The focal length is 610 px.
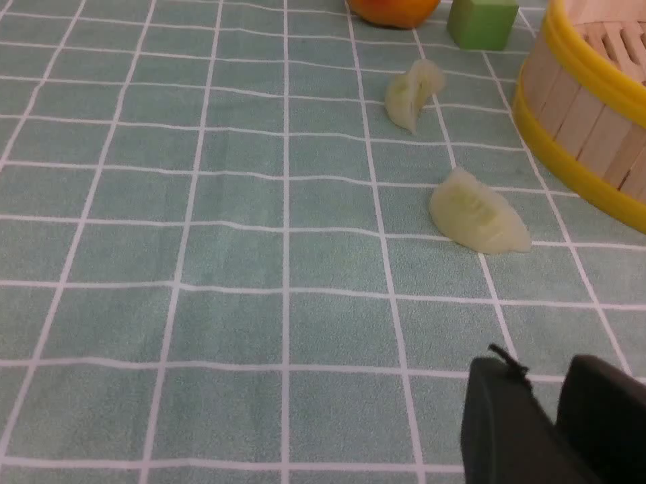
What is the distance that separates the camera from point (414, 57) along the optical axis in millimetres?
434

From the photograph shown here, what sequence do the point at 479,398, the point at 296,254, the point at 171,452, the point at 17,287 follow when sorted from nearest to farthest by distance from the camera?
the point at 479,398 → the point at 171,452 → the point at 17,287 → the point at 296,254

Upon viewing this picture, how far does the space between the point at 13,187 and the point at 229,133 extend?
4.58 inches

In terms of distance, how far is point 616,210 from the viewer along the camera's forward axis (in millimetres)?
331

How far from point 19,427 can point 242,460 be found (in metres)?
0.08

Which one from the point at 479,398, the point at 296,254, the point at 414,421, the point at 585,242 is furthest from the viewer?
the point at 585,242

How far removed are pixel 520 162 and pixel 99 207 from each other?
0.23 m

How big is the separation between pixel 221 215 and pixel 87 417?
11.8 centimetres

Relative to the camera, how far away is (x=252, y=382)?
0.24 m

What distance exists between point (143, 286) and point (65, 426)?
69 millimetres

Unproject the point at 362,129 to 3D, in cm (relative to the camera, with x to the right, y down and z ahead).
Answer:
(2.3, -6.7, 36.5)

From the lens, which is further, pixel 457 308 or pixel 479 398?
pixel 457 308

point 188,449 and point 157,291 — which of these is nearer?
point 188,449

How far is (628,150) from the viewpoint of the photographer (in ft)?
1.03

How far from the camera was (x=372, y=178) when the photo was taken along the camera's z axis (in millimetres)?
333

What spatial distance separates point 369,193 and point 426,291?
0.228 ft

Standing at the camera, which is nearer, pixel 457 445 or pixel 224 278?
pixel 457 445

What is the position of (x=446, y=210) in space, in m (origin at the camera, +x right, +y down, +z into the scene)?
(0.063, -0.016, 0.311)

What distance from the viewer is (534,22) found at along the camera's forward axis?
497 millimetres

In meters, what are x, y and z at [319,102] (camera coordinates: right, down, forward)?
(-0.002, -0.087, 0.380)

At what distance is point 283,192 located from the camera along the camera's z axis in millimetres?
317

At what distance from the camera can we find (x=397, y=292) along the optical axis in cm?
27.7

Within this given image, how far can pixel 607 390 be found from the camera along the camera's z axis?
0.334 ft
